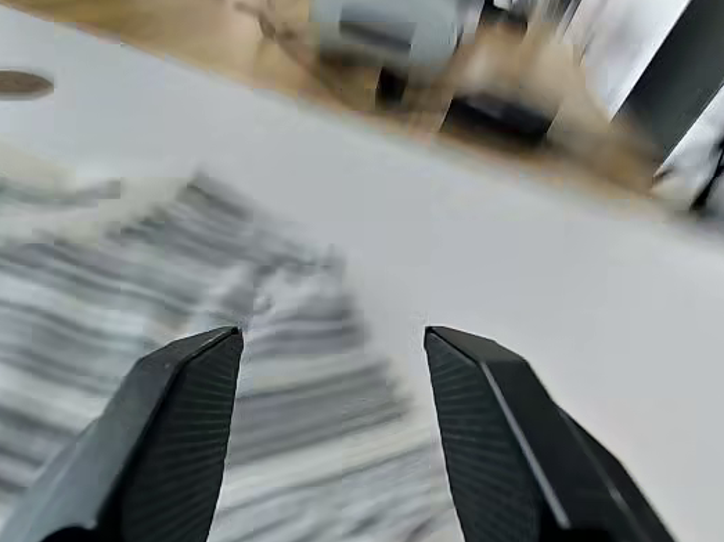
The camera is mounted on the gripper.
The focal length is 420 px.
Question: The surface at (107, 314) vs the surface at (299, 448), which is nearer the lens? Tell me briefly.
Answer: The surface at (299, 448) is closest.

Question: how far is it the surface at (299, 448) to the surface at (107, 314)
Tell me briefly.
Answer: It's about 8.5 centimeters.

Question: How far from the camera would you say the surface at (519, 429) is? Tell me briefly.
Answer: It's roughly 6.0 centimeters from the lens.

Question: Tell me how far into the scene the surface at (183, 382) sits, measured from the camera. Tell me briefly.
Answer: That's 6.7 centimeters.

Question: Distance of the surface at (254, 429) from camera < 27 centimeters? (Y/N)
Answer: Y

